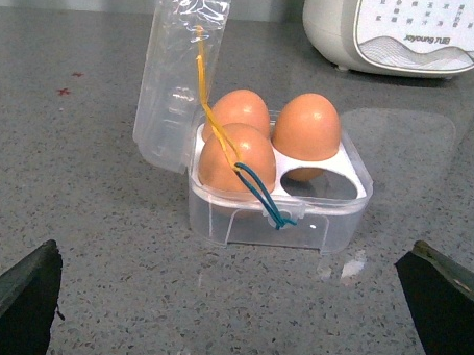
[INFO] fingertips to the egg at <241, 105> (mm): 162
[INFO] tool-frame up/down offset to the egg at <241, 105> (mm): down: 23
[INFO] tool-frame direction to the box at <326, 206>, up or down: down
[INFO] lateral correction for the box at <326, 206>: right
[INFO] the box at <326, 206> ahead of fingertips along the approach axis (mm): 96
